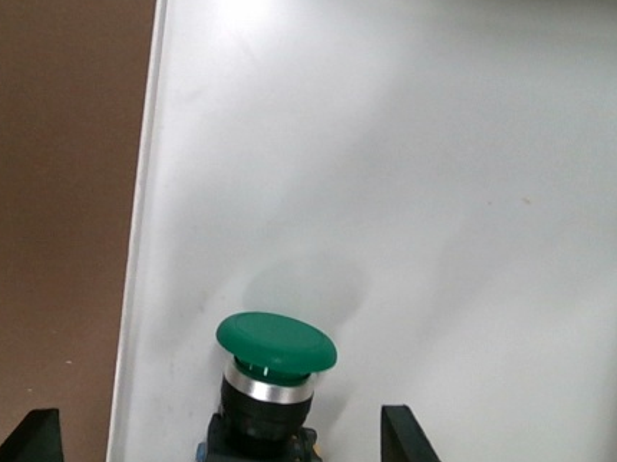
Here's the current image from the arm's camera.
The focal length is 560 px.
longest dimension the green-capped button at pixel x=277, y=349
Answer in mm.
37 millimeters.
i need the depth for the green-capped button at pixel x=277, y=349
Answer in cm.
16.5 centimeters.
